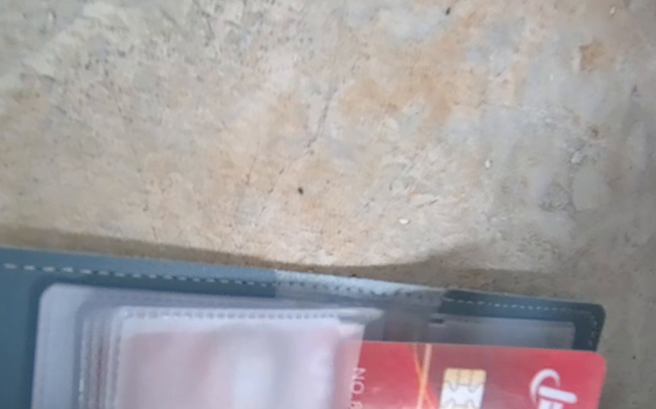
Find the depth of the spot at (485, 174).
13.7 cm.
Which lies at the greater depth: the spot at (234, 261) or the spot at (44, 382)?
The spot at (234, 261).
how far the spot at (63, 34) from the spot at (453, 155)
9.1 cm.
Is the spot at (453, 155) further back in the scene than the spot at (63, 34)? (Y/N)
Y.
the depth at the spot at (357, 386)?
10.0 cm.
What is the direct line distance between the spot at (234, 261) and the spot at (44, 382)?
4.3 cm.
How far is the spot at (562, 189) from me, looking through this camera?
15.4 cm.
